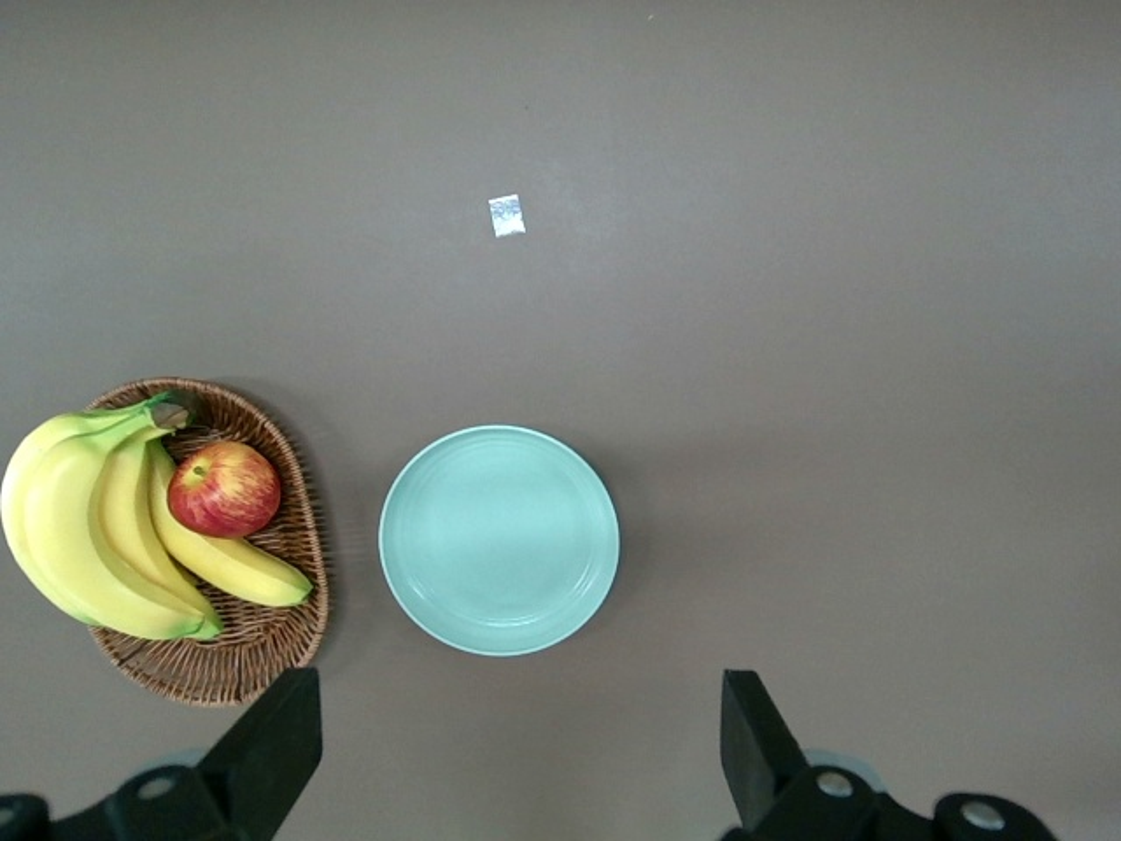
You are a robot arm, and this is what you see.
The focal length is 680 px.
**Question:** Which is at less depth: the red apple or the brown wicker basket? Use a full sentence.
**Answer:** Checking the red apple against the brown wicker basket, the one with less depth is the red apple.

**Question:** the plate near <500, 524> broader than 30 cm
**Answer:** No

